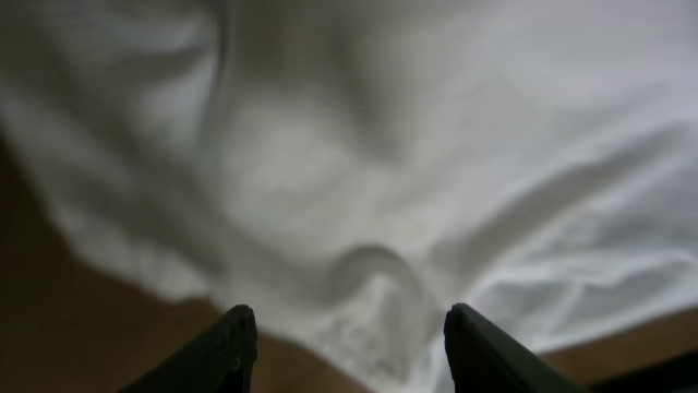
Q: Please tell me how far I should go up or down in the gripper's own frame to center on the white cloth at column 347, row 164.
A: Up by 1.3 in.
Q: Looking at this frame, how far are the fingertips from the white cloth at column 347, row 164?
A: About 1.8 in.
